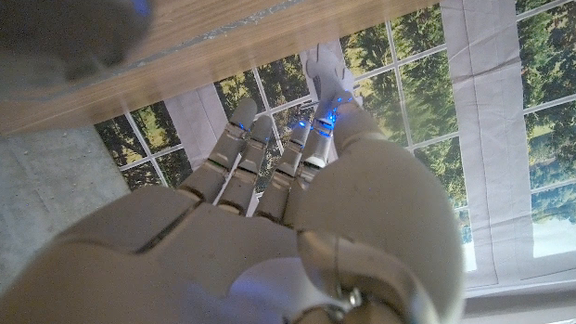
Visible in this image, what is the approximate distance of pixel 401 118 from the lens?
0.524 metres

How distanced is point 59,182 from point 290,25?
2.028 ft

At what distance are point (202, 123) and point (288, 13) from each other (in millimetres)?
386

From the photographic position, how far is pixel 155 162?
63.1 cm

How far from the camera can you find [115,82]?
1.118 feet

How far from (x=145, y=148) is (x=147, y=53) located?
428mm

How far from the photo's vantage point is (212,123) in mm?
577

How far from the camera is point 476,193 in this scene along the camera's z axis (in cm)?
53.9

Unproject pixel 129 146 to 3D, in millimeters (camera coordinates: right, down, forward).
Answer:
(-462, -42, 624)

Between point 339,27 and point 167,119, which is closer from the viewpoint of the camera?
point 339,27

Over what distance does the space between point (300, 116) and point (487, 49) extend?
45.1cm

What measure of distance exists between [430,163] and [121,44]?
649 millimetres

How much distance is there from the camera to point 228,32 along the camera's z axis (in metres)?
0.289

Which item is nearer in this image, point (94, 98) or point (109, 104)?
point (94, 98)

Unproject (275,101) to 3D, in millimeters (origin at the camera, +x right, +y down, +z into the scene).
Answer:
(-31, -144, 547)

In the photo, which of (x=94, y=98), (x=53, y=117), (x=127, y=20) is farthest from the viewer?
(x=53, y=117)

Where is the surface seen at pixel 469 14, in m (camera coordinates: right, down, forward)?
(0.408, -0.305, 0.462)

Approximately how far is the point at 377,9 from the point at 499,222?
24.04 inches

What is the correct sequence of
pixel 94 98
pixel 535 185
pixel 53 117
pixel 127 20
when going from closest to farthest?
pixel 127 20 → pixel 94 98 → pixel 53 117 → pixel 535 185

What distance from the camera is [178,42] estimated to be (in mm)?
272

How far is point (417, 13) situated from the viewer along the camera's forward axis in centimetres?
47.2

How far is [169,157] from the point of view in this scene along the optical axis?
0.620 m
